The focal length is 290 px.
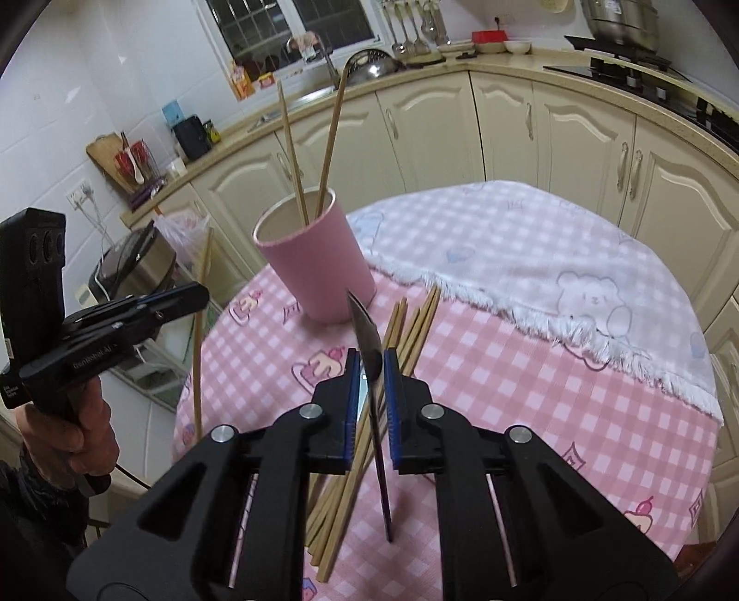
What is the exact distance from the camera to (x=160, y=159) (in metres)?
1.122

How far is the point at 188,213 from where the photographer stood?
1.047 m

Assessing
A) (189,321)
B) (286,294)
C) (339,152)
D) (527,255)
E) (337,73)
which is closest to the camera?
(527,255)

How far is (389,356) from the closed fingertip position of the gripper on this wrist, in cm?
1.4

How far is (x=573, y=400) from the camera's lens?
0.157 metres

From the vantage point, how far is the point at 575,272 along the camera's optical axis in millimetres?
222

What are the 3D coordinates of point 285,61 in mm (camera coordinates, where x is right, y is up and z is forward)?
(-504, 1293, 1220)

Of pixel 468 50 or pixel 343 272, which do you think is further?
pixel 468 50

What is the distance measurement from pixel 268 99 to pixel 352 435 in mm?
1753

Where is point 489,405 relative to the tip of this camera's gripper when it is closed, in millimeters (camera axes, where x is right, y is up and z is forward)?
(84, -51, 52)

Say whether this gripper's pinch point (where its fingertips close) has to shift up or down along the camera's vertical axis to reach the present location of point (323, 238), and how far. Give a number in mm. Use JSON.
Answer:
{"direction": "up", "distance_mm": 72}

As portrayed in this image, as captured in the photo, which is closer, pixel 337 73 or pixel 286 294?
pixel 286 294

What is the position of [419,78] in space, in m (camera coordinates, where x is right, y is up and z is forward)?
(0.190, 0.836, 0.926)

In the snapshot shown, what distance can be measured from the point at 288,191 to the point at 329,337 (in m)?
1.036

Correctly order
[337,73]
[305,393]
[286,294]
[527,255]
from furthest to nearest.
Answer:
[337,73], [286,294], [527,255], [305,393]

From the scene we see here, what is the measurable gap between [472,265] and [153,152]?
1.658m

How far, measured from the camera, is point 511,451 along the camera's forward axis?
6.1 centimetres

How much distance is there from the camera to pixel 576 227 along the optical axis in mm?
255

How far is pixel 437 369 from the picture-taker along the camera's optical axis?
21.6cm

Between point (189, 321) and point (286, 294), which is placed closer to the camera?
point (286, 294)

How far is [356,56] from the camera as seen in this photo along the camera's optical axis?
1076 mm

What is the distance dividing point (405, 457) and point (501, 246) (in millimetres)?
258

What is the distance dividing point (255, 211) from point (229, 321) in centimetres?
97.2

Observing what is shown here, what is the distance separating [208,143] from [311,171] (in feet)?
2.024

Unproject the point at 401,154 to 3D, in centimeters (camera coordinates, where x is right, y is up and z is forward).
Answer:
(12.6, 56.7, 115.2)

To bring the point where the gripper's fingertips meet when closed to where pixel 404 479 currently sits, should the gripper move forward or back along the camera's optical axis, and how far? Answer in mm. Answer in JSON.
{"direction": "forward", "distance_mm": 35}

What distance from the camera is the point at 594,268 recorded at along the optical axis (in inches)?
8.49
